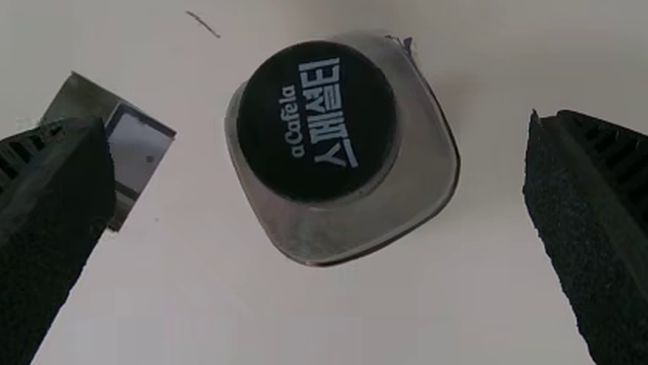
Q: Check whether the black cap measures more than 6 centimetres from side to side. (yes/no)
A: No
